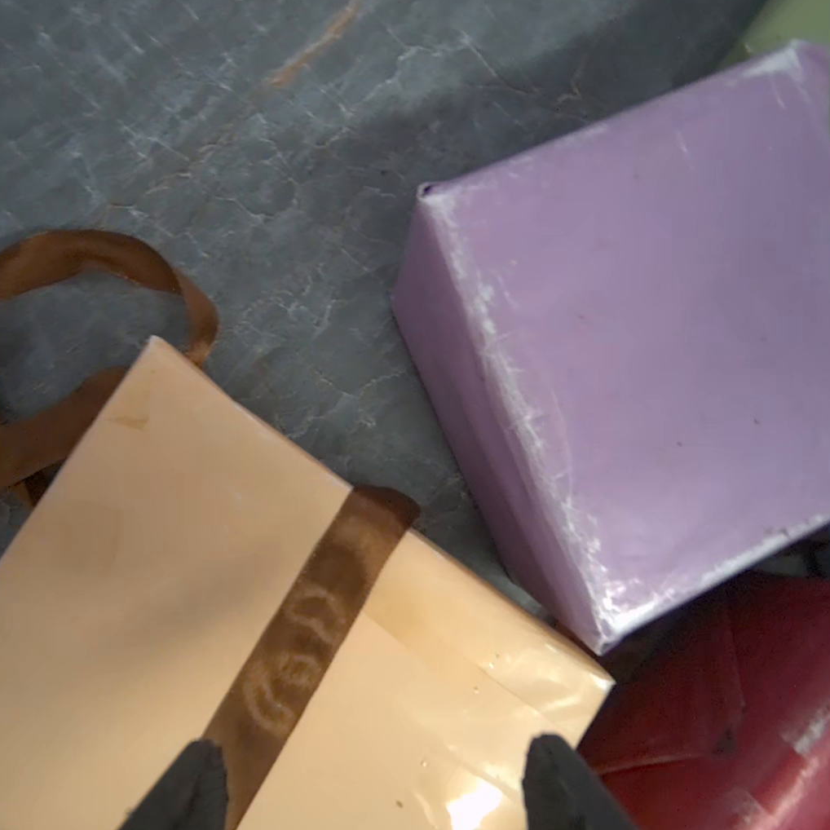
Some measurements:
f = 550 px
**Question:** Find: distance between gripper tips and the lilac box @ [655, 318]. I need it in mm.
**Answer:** About 136 mm.

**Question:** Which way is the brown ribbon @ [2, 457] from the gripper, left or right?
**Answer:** I'm going with left.

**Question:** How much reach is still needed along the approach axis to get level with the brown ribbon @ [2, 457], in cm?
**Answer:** I'd say 11.2 cm.

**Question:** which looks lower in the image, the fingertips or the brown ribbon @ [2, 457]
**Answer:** In the image, the fingertips appear lower than the brown ribbon @ [2, 457].

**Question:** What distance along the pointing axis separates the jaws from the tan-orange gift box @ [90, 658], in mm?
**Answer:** Roughly 50 mm ahead of the tips.

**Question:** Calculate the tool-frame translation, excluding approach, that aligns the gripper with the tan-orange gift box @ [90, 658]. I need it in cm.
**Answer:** It's 7.6 cm to the left and 2.6 cm down in the gripper's frame.

